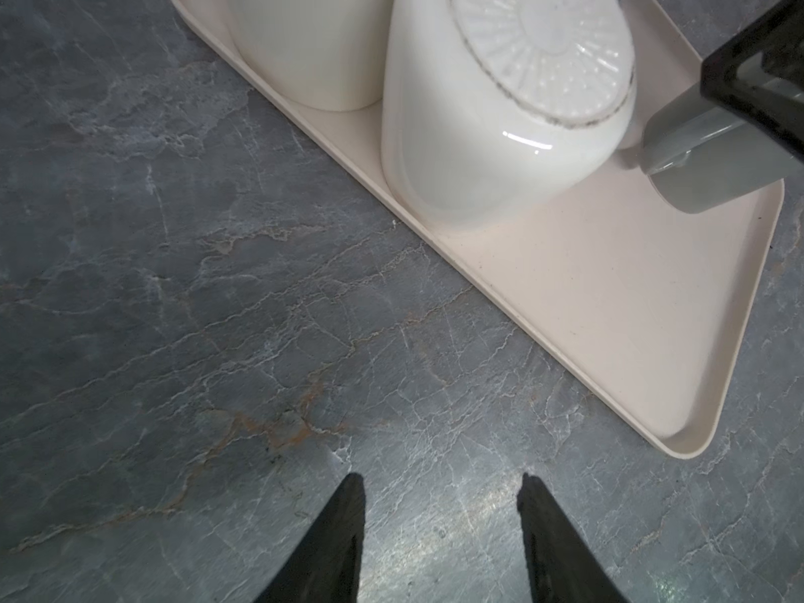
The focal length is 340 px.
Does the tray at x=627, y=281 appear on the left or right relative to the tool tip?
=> right
